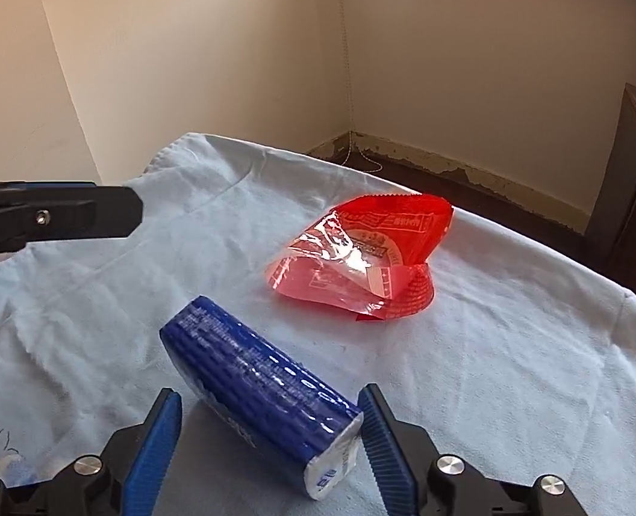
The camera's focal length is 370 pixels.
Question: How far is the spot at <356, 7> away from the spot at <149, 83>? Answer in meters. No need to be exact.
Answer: 0.77 m

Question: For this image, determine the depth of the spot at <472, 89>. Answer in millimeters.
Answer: 1032 mm

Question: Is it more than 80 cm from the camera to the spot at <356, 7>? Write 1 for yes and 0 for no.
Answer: 1

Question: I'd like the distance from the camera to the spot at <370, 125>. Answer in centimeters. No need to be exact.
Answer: 137 cm

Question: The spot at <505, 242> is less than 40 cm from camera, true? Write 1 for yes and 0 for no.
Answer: 1

